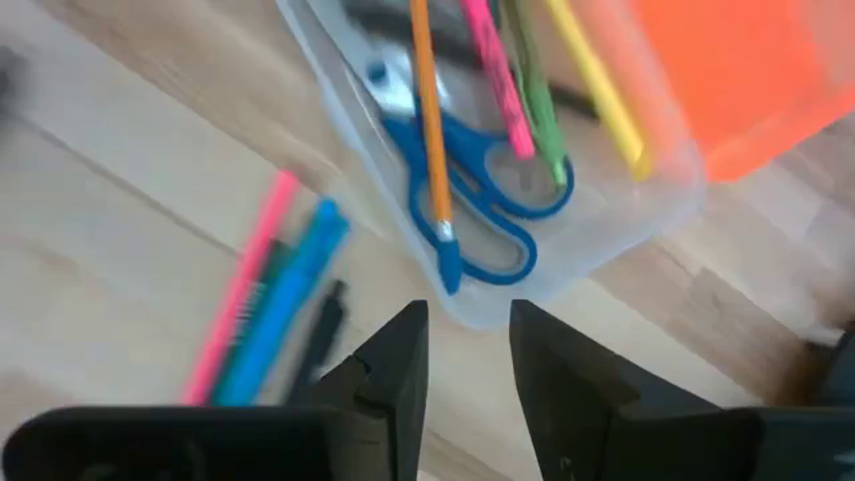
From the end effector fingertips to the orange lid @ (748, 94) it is 0.234 metres.
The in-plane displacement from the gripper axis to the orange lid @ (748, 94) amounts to 0.166 metres to the right and 0.049 metres up.
